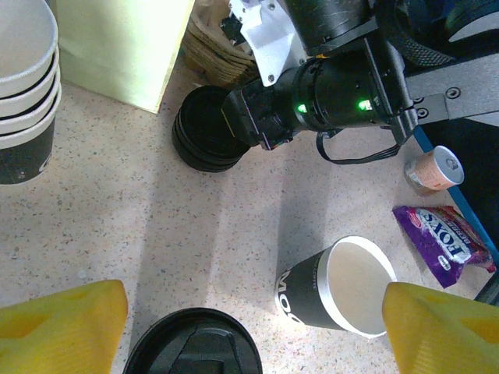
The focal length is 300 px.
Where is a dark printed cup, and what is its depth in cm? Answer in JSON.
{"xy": [333, 290], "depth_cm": 25.6}
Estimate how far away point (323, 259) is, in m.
0.274
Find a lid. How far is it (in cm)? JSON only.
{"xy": [196, 340], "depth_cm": 17.8}
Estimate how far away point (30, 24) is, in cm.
17.1
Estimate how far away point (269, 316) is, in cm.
33.5
